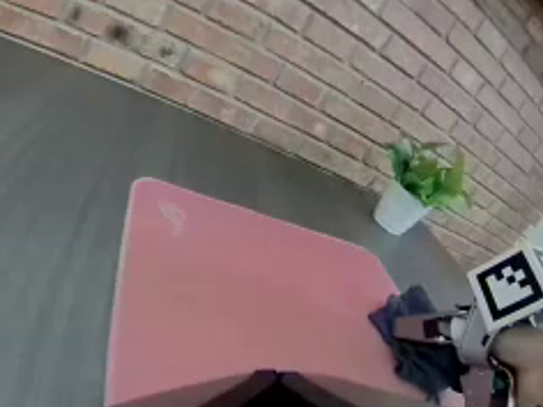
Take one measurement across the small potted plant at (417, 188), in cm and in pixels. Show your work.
True size ≈ 16.2 cm
Endpoints: (387, 188), (465, 188)
Size in the image = 465 - 387 = 78 px
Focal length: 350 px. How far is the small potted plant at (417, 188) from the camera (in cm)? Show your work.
Depth = focal length * true size / size in the image = 350 * 16.2 / 78 = 72.7 cm
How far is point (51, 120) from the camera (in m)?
0.396
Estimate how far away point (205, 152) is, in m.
0.565
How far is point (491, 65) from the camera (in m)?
0.776
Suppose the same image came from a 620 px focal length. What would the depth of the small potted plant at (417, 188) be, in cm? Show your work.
Depth = focal length * true size / size in the image = 620 * 16.2 / 78 = 128.8 cm
